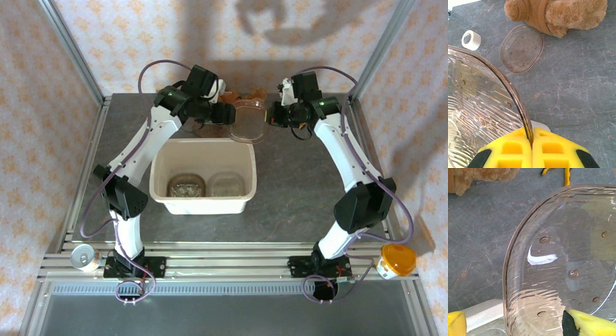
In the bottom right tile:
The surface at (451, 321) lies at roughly 2.8 inches from the camera.
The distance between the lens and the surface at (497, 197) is 15.5 inches.
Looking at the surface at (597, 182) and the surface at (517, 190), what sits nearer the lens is the surface at (517, 190).
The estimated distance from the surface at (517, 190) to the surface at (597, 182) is 11.3 inches.
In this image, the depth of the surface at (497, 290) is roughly 14.1 inches.
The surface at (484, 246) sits 14.2 inches from the camera.
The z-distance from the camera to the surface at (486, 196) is 15.0 inches.
